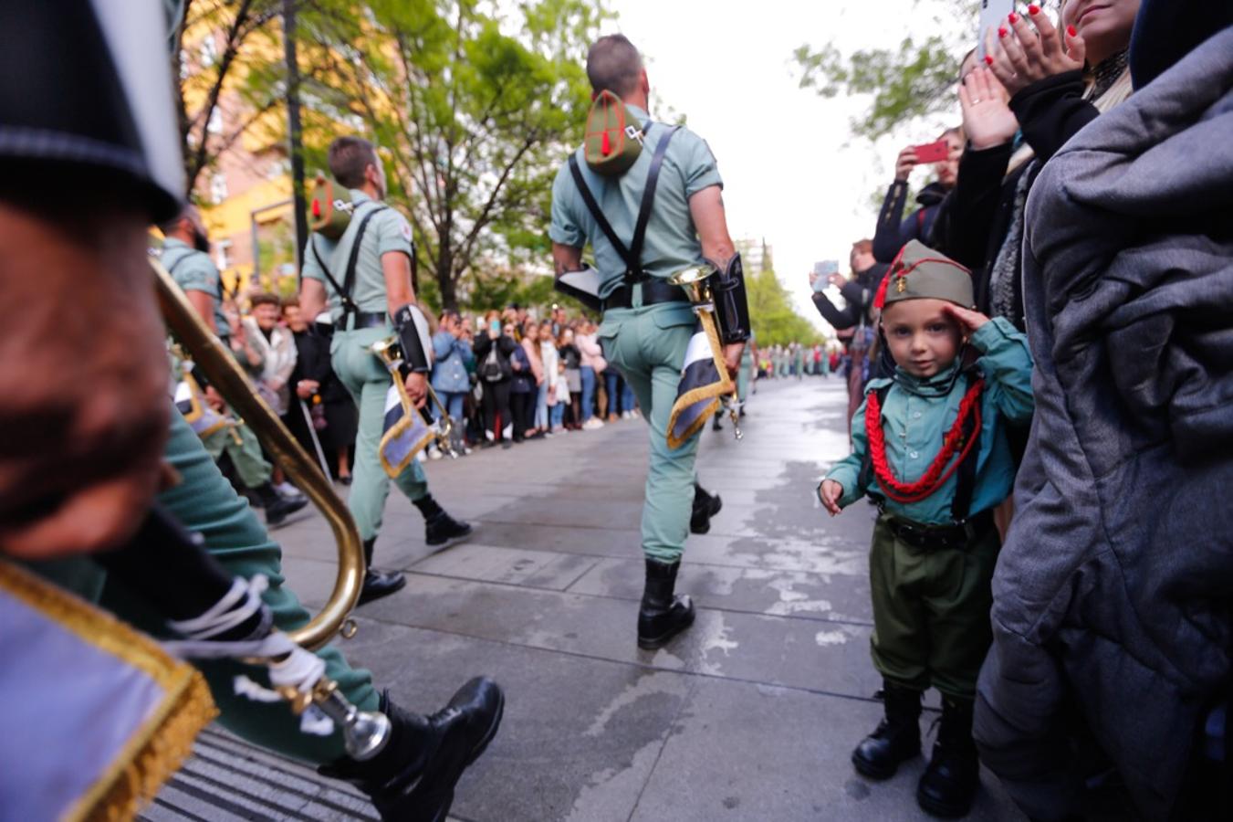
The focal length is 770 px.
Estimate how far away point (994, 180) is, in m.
1.428
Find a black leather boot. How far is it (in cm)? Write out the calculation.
Position in the image: (425, 753)
Endpoints: (369, 797), (502, 694)
Span in the image = sqrt((502 - 369)^2 + (797 - 694)^2) = 168 px
Physical span: about 24.6 cm
Distance = focal length * physical span / span in the image = 770 * 24.6 / 168 = 112.8 cm
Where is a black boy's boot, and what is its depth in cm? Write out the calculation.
Position in the image: (951, 764)
Endpoints: (944, 816), (961, 700)
Span in the image = sqrt((961 - 944)^2 + (816 - 700)^2) = 117 px
Physical span: about 19.0 cm
Distance = focal length * physical span / span in the image = 770 * 19.0 / 117 = 125.0 cm
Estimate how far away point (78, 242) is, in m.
0.523
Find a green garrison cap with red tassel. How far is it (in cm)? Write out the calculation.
Position in the image: (924, 278)
Endpoints: (885, 277), (970, 280)
Span in the image = sqrt((970 - 885)^2 + (280 - 277)^2) = 85 px
Physical span: about 15.1 cm
Distance = focal length * physical span / span in the image = 770 * 15.1 / 85 = 136.8 cm
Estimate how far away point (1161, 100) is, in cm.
86.3
